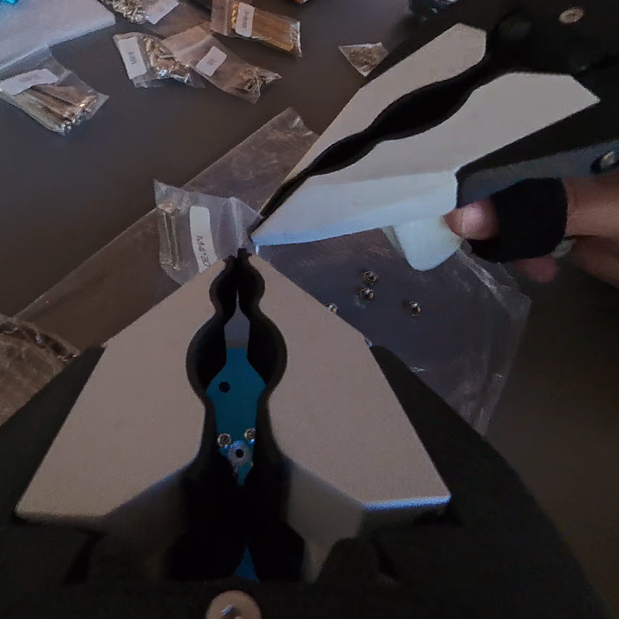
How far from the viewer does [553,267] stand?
0.226 m

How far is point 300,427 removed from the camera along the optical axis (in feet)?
0.257

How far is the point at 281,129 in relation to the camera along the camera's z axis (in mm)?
257

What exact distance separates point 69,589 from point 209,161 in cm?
21.0

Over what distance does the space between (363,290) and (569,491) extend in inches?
4.67

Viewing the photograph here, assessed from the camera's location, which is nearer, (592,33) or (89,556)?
(89,556)

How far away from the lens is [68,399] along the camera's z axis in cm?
7.7

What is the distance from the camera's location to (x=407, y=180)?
0.138 m

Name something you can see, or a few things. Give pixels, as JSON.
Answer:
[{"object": "small clear screw bag", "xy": [196, 229]}]

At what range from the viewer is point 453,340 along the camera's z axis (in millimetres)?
229

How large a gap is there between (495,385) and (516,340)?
32 millimetres

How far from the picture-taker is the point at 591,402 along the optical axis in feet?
0.795

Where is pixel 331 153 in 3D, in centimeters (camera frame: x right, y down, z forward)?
(0.5, -5.2, 15.5)

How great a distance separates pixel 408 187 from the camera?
0.454 ft

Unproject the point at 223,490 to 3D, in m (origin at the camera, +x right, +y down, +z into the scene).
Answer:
(-0.031, 0.060, 0.152)

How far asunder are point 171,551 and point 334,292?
12.6cm
